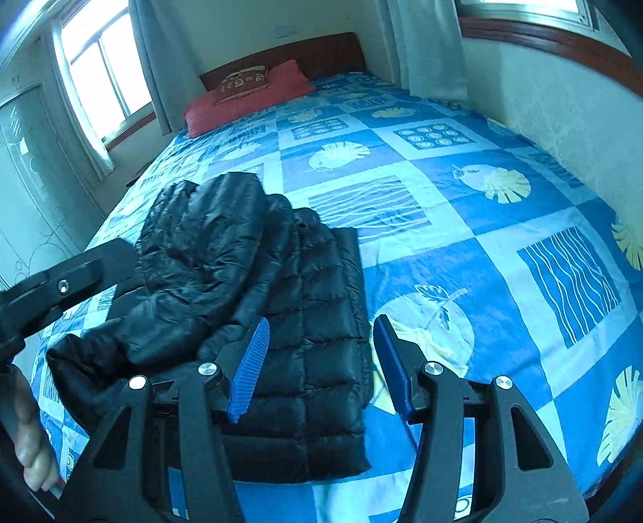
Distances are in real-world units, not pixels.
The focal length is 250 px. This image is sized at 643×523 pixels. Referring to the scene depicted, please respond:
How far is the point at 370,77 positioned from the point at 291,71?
0.495 m

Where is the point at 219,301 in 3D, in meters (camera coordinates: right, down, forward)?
(-0.079, 0.031, 0.176)

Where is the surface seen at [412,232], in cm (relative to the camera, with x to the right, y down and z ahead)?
(11.6, -3.8, 30.8)

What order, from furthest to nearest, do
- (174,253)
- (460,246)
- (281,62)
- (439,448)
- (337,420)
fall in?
(281,62) → (460,246) → (174,253) → (337,420) → (439,448)

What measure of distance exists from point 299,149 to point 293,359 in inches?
21.30

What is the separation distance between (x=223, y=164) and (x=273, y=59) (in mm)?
1257

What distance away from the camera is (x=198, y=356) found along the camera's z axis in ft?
0.542

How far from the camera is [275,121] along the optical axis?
0.857 meters

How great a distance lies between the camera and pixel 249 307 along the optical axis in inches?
7.43

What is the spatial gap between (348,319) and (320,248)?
85mm

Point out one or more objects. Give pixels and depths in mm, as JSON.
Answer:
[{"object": "red pillow", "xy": [245, 99], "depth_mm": 1151}, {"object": "black puffer jacket", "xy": [289, 322], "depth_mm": 203}, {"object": "wooden headboard", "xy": [289, 54], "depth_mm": 1253}, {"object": "bed", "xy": [502, 225], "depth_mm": 274}]

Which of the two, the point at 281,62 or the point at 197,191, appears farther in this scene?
the point at 281,62

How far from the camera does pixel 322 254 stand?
0.250 m

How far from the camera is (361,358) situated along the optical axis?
7.25 inches

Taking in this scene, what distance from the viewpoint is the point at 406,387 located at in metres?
0.066

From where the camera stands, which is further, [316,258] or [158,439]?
[316,258]

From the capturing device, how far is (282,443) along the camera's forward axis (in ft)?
0.457

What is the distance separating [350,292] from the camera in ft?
0.739
